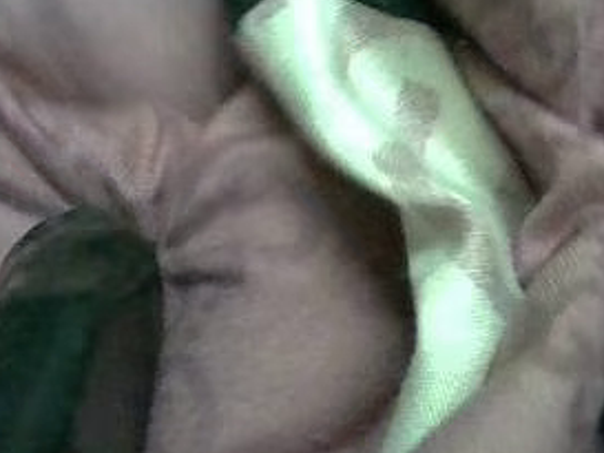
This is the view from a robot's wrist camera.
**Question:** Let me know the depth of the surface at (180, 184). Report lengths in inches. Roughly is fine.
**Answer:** 4

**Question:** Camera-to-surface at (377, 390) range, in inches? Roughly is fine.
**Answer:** 3

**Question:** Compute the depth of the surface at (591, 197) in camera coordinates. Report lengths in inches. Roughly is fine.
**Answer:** 3

